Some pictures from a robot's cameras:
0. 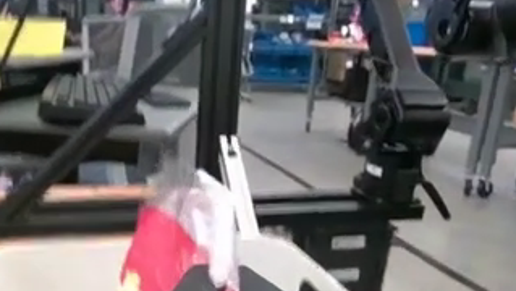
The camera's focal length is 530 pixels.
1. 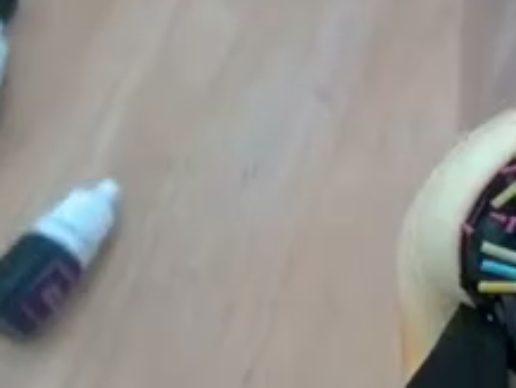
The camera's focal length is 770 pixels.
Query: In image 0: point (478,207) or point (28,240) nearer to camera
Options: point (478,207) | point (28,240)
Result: point (28,240)
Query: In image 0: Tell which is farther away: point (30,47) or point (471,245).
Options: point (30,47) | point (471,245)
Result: point (471,245)
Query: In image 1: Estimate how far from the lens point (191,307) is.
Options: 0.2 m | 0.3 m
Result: 0.2 m
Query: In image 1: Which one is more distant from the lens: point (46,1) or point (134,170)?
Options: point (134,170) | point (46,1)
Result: point (46,1)
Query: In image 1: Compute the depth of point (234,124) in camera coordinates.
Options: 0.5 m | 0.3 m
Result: 0.3 m
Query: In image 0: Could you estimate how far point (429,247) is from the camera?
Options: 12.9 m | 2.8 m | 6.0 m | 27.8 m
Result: 2.8 m
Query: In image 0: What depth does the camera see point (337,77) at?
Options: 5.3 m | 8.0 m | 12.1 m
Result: 5.3 m
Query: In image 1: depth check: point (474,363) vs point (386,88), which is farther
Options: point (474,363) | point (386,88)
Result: point (386,88)
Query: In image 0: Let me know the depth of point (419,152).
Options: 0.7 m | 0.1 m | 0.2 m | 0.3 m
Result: 0.7 m
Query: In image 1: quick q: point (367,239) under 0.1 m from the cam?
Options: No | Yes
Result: No
